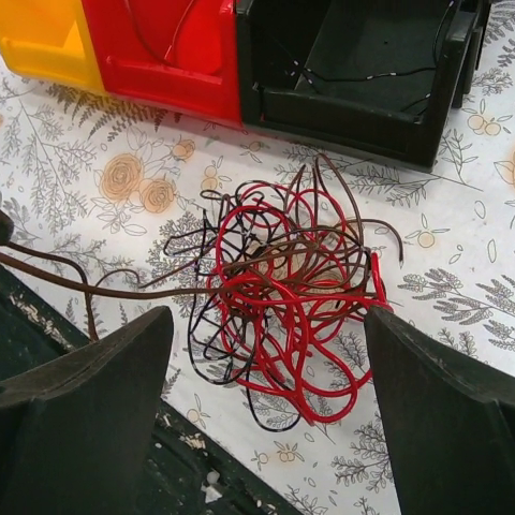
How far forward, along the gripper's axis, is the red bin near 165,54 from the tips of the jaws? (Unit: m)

Approximately 0.263 m

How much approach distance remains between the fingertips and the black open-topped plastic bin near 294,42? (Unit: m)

Approximately 0.200 m

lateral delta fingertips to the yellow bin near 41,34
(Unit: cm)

20.1 cm to the left

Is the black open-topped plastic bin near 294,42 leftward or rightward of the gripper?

Right

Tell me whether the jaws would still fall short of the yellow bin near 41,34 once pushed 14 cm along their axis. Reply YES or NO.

YES

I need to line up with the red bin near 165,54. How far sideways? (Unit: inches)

3.4 in to the left

